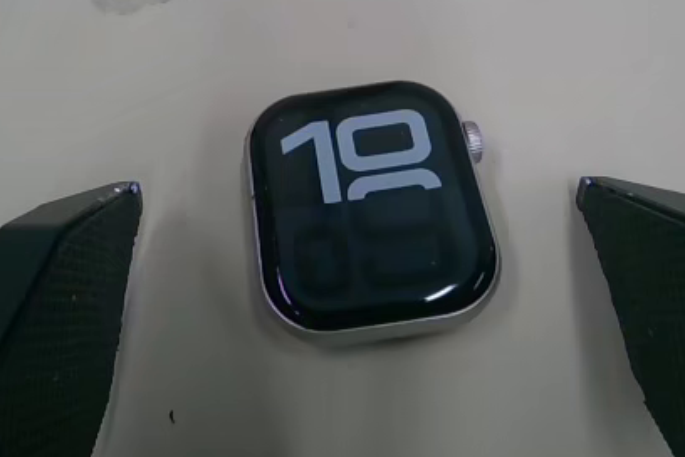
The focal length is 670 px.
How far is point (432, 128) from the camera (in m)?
0.107
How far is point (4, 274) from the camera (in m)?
0.068
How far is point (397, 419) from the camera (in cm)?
9.7
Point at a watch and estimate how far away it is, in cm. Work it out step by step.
Position in the image: (378, 249)
Edge pixels: (354, 88), (388, 336)
Apparent size = sqrt((388 - 354)^2 + (336 - 88)^2) = 250 px
Actual size ≈ 4.0 cm
Depth = focal length * actual size / apparent size = 670 * 4.0 / 250 = 10.7 cm
